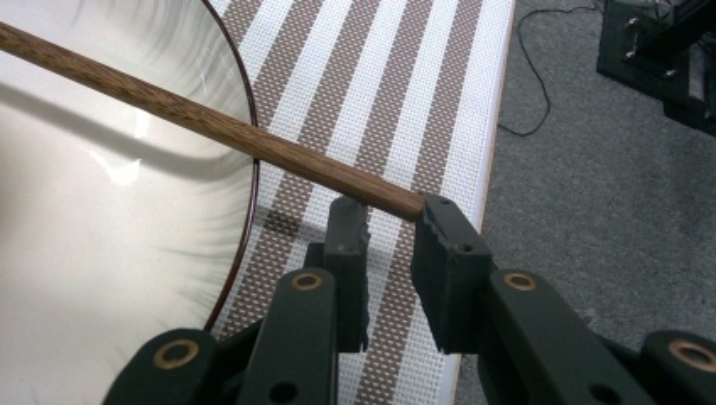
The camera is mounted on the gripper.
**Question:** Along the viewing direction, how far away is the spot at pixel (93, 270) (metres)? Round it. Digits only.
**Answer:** 0.10

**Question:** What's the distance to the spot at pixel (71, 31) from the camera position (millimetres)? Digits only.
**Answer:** 120

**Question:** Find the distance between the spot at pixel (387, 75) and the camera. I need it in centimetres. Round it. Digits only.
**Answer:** 15

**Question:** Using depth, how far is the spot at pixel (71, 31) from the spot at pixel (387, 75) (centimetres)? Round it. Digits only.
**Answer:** 11

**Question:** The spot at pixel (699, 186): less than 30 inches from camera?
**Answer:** no

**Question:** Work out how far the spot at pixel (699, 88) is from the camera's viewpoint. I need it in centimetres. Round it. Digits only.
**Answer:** 115

